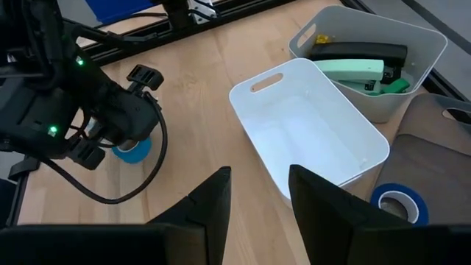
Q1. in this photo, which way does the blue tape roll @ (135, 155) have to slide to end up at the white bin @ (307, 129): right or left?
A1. right

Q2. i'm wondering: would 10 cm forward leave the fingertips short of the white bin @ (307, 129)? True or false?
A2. true

